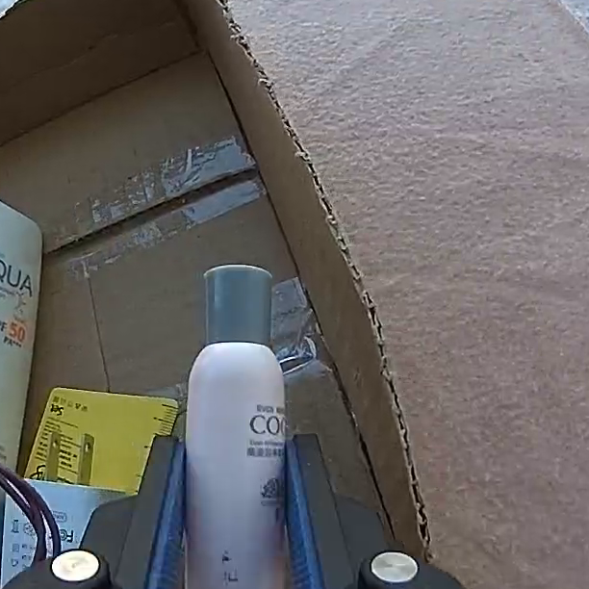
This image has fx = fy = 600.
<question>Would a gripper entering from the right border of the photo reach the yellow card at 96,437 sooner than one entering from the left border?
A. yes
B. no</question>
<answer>B</answer>
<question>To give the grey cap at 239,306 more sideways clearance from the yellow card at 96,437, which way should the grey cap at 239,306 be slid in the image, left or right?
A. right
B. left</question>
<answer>A</answer>
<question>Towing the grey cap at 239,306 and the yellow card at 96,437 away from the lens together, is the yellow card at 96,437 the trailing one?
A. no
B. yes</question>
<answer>A</answer>
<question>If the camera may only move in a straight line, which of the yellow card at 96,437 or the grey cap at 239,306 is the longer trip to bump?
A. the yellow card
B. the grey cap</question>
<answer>A</answer>
